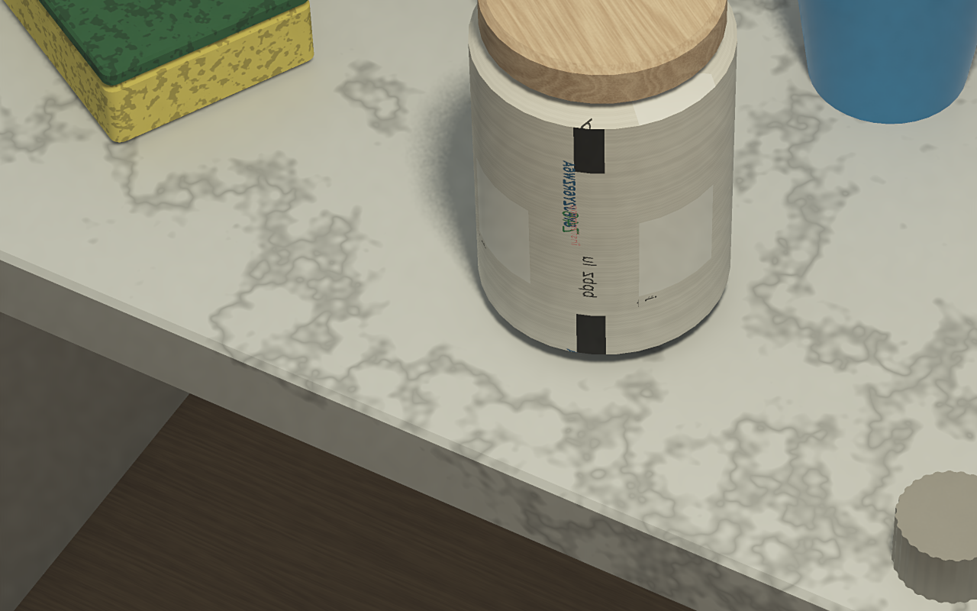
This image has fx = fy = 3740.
Q1. How far away from the viewer does pixel (233, 445) sit?
1. 1954 mm 2. 3651 mm
A1. 1

Q2. Please verify whether the lens is less than 600 mm from pixel (467, 364).
1. Yes 2. No
A2. 2

Q3. So how far away from us is pixel (698, 166) in this picture?
1. 1064 mm 2. 2002 mm 3. 300 mm 4. 565 mm
A3. 1

Q4. Checking: how far is pixel (701, 211) from my camera right now?
1. 1079 mm 2. 735 mm
A4. 1

Q5. closer to camera: pixel (746, 537) or pixel (296, 557)?
1. pixel (746, 537) 2. pixel (296, 557)
A5. 1

Q6. How far is pixel (296, 557) away from pixel (701, 211)?
1. 232 mm 2. 553 mm 3. 358 mm 4. 853 mm
A6. 4

Q7. What's the range from the camera to pixel (104, 334)?
1. 1844 mm 2. 1149 mm
A7. 2

